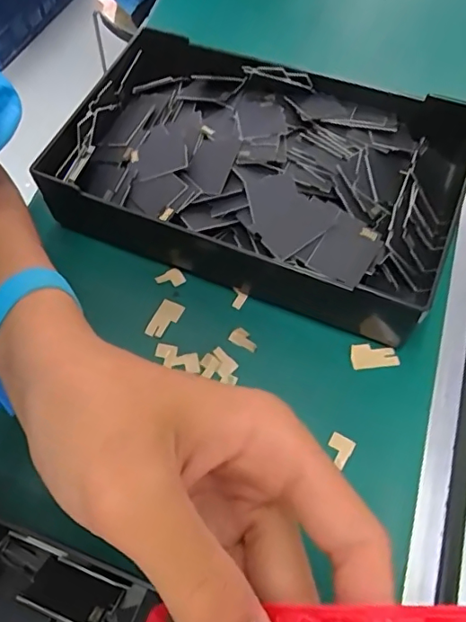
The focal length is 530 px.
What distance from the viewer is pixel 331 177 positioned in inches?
12.84

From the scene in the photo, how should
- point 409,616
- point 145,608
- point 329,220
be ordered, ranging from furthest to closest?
point 329,220, point 145,608, point 409,616

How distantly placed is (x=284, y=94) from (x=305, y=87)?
0.050 feet

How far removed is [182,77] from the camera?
0.386 metres

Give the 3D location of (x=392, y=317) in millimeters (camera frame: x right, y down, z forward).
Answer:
(97, 3, 331)

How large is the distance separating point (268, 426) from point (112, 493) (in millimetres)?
53

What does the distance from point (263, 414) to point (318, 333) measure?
0.171m

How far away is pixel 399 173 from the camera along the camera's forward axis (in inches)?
14.14

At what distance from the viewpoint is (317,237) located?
12.27 inches

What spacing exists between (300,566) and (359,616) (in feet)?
0.113

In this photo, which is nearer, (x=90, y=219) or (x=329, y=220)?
(x=329, y=220)

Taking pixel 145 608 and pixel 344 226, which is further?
pixel 344 226

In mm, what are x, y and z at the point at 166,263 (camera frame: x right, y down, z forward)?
(-46, -33, 361)

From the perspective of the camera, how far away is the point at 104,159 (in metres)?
0.358

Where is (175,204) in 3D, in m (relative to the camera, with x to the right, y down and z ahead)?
(-0.036, -0.066, 0.321)

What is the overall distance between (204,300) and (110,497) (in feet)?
0.689

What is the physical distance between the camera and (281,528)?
0.612 feet

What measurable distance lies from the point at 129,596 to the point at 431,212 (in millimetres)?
281

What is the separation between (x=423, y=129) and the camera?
1.236ft

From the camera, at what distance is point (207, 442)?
0.563ft

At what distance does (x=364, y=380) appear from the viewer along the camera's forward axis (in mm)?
329

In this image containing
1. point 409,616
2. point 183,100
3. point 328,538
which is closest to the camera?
point 409,616
